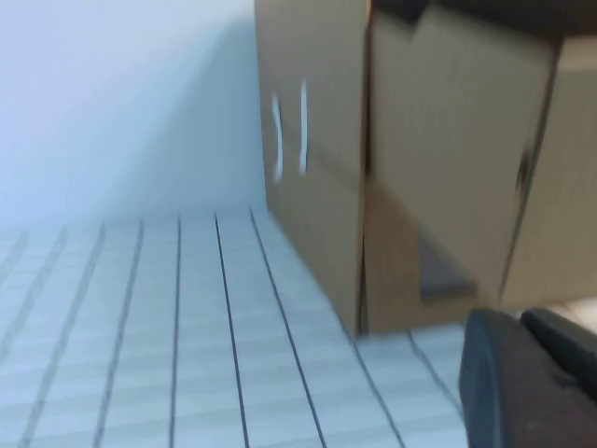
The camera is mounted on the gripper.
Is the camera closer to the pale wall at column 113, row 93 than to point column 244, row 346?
no
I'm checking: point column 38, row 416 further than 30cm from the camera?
yes
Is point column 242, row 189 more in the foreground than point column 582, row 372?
no
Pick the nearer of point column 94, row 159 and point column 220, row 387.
point column 220, row 387
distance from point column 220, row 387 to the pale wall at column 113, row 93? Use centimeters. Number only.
41.0
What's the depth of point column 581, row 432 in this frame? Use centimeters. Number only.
7.3
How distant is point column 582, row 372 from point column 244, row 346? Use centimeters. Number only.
38.8
